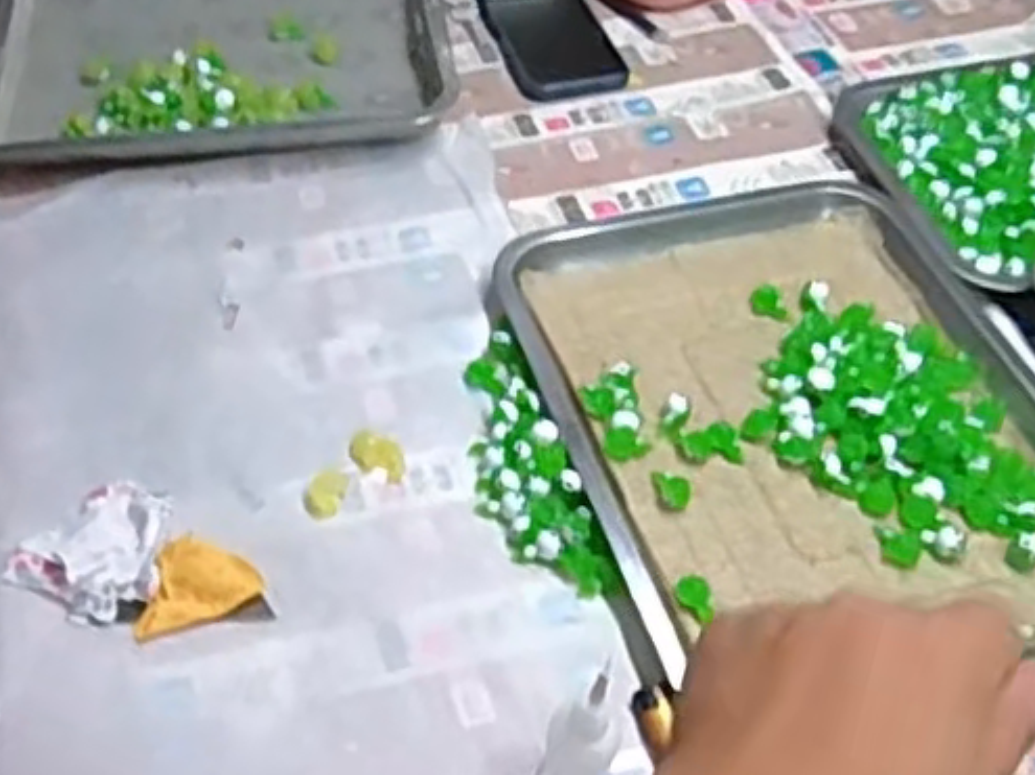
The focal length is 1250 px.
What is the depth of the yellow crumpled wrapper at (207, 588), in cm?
62.1
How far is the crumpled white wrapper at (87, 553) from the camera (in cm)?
64.6
